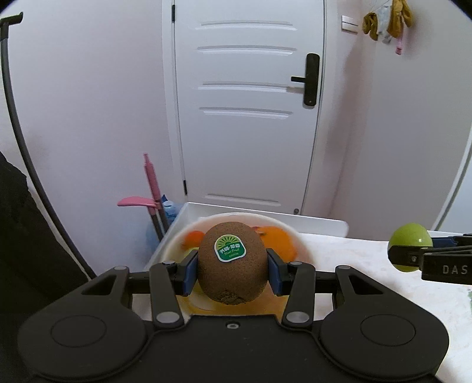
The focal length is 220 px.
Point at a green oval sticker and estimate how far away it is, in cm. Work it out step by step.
Position in the image: (230, 248)
Endpoints: (215, 252), (243, 243)
Size in the image = √((243 − 215)² + (252 − 243)²) = 29 px
Real size ≈ 1.8 cm
Depth = focal length × real size ÷ size in the image = 220 × 1.8 ÷ 29 = 13.7 cm
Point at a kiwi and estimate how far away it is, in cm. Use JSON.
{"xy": [232, 263], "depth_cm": 12.5}
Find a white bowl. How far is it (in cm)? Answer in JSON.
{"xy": [301, 245], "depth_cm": 29.7}
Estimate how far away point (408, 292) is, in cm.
24.1
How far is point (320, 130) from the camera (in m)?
1.062
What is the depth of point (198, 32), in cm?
87.0
